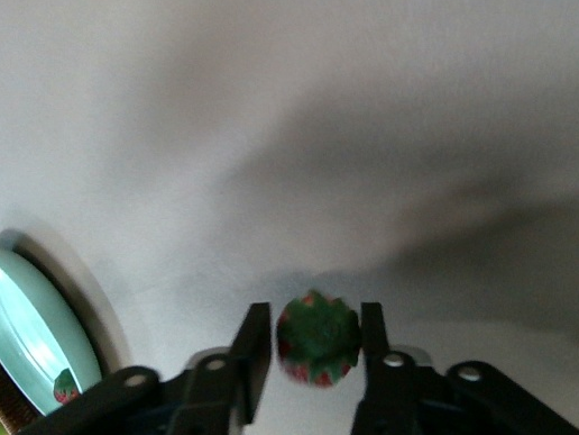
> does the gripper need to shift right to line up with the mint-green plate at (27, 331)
no
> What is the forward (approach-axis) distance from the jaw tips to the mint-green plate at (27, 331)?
23.8 cm
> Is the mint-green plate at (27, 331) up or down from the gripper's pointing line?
down
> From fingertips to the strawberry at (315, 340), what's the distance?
2.4 cm
